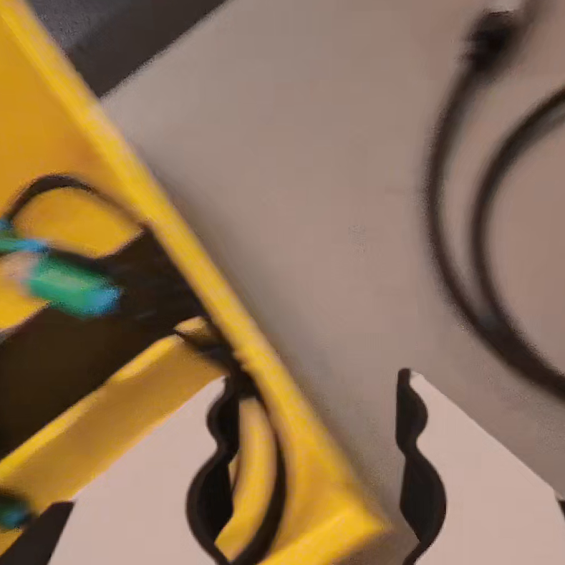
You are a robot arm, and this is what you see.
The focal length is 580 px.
Between the spot at (418, 459) and the spot at (533, 210), the lens is nearest to the spot at (418, 459).
By my estimate, the spot at (13, 384) is 27.1 cm from the camera.
Seen from the camera, the spot at (46, 485) lies at a depth of 30.7 cm.
Of the spot at (177, 165) and the spot at (99, 488), the one sitting further away is the spot at (177, 165).
The scene depth at the spot at (85, 328) is 27.3 cm.
The distance separating the spot at (13, 384) and the spot at (418, 459) is roughly 22.9 cm.
